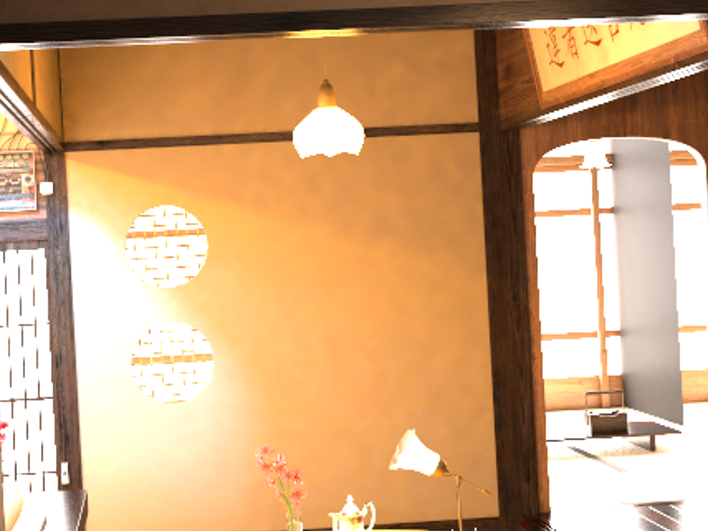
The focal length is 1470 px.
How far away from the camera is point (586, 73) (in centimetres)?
610

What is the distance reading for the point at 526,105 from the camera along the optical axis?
23.5 feet

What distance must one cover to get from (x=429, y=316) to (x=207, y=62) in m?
1.74

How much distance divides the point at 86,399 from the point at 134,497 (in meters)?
0.56

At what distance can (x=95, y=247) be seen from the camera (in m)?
7.41

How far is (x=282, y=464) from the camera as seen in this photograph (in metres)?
5.60

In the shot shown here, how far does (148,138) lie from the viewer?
7.44m

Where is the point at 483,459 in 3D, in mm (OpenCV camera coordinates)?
(670, 1005, 7703)

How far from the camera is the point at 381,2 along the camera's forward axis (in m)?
3.68

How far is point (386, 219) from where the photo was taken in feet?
25.0

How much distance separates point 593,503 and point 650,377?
369cm

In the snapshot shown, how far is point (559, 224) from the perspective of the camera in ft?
54.0

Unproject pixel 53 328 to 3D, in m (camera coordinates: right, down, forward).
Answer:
(-1.53, 0.32, 7.38)

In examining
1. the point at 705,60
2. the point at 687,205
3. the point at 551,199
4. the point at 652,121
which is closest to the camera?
the point at 705,60

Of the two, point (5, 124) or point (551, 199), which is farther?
point (551, 199)

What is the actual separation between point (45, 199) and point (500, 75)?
242cm

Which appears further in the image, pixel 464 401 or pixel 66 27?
pixel 464 401

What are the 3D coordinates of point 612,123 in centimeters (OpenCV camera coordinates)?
(135, -74, 778)

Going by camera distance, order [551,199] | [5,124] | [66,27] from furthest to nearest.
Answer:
[551,199]
[5,124]
[66,27]

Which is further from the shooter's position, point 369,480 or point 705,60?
point 369,480

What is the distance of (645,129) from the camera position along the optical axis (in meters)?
7.81

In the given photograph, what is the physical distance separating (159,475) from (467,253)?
6.42 feet

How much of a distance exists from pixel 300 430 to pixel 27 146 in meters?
2.02
